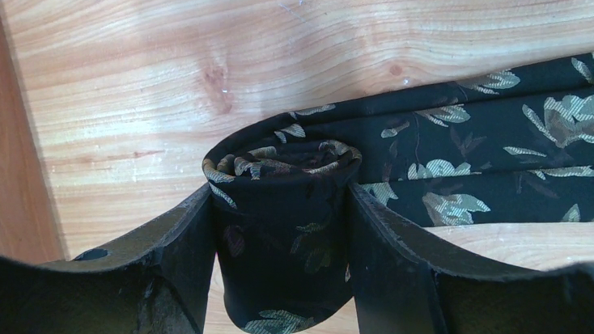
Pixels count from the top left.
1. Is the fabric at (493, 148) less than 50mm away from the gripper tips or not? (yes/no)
no
